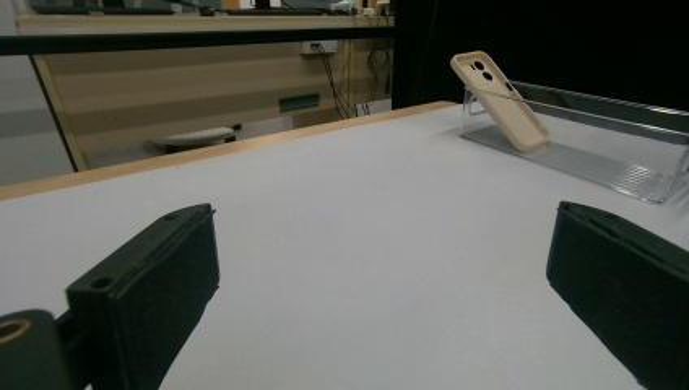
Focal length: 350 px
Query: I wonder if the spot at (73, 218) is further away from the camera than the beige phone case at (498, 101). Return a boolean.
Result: False
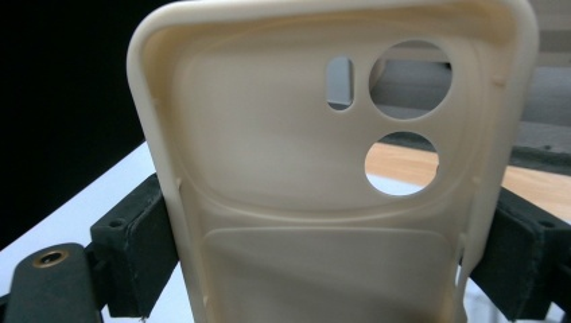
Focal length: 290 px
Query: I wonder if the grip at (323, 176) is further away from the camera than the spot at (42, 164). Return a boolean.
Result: False
